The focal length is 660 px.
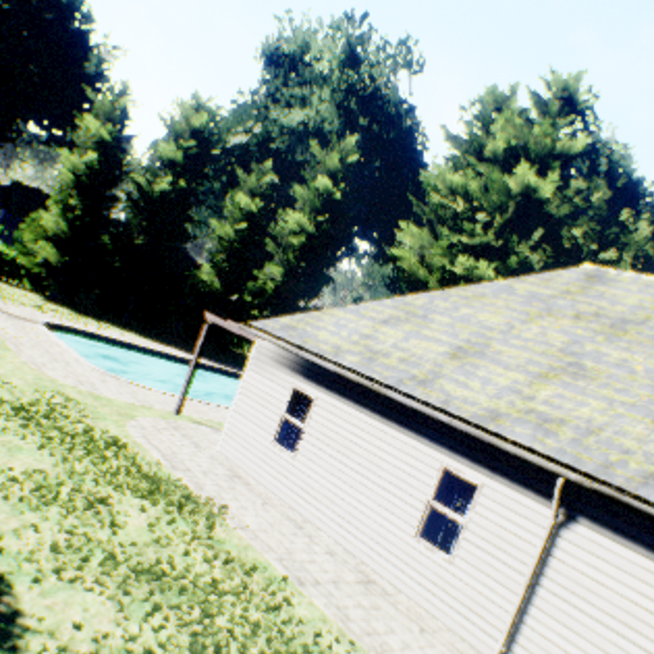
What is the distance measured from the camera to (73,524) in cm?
990

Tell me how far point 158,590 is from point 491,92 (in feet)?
144

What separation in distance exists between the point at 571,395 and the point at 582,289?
4.74 m

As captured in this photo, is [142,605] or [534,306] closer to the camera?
[142,605]

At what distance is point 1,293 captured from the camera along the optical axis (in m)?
33.0

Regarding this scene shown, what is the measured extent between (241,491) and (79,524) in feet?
16.6

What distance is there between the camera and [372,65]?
51.3 meters

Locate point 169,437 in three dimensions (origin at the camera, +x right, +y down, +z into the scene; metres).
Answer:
(-4.04, 2.91, 17.18)

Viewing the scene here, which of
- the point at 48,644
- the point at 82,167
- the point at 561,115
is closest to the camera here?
the point at 48,644

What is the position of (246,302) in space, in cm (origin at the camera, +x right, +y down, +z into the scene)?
(-529, -145, 4515)

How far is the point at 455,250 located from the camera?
4452 cm

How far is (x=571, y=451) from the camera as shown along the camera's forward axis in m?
10.1

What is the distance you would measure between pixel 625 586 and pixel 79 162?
3595 centimetres

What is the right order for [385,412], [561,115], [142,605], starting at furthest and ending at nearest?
1. [561,115]
2. [385,412]
3. [142,605]

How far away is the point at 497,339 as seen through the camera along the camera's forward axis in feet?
46.1

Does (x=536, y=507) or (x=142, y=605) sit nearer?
(x=142, y=605)

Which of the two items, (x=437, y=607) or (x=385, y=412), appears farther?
(x=385, y=412)

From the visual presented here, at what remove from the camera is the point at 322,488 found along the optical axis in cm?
1413

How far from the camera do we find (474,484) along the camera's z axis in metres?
11.8

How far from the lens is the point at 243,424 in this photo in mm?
16924

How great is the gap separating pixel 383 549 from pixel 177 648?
18.7 feet

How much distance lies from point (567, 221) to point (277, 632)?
2497 inches

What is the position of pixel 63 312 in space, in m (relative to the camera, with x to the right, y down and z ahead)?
(-13.10, -0.55, 34.29)
